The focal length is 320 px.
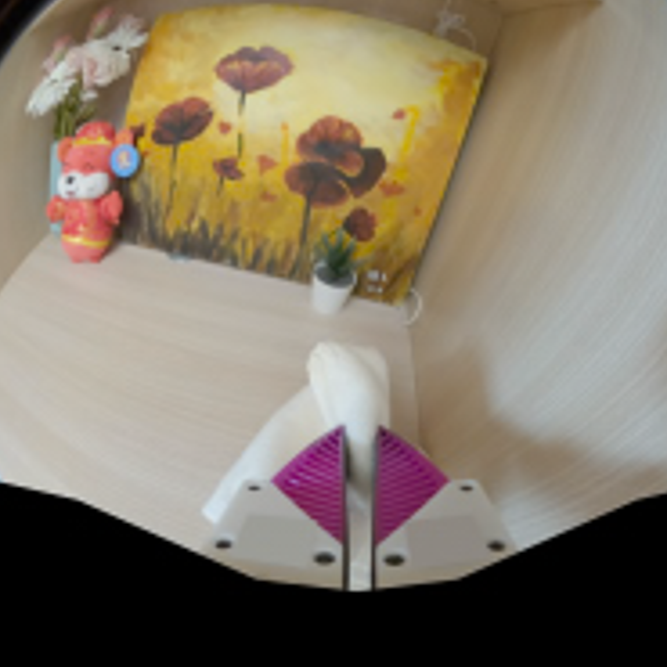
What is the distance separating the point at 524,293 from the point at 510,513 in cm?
16.4

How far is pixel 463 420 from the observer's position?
0.26 m

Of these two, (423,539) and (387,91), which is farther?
(387,91)

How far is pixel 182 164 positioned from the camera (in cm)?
35.5

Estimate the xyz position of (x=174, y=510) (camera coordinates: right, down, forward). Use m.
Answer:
(-0.148, 0.165, 0.226)

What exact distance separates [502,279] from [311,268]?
276mm

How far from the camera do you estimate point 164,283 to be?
40.6 cm

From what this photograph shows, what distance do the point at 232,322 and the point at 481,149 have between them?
0.37 metres

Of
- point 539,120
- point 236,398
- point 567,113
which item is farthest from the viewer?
point 236,398

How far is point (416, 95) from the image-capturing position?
0.951 feet

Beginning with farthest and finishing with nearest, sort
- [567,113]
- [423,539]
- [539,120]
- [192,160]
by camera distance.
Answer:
1. [192,160]
2. [539,120]
3. [567,113]
4. [423,539]

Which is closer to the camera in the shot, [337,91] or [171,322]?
[337,91]

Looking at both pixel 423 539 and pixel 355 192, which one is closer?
pixel 423 539

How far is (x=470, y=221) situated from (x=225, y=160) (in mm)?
318

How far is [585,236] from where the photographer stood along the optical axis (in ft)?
0.46

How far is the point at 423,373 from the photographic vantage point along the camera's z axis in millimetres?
376

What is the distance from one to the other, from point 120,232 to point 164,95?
9.39 inches

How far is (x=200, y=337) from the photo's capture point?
0.36 m

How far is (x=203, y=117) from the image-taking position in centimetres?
31.6

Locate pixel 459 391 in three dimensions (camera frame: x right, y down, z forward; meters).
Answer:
(0.119, 0.057, 0.282)

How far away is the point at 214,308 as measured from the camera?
1.305ft

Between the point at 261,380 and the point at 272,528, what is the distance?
0.28 meters

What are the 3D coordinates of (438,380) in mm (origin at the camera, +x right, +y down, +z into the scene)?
(114, 53, 332)
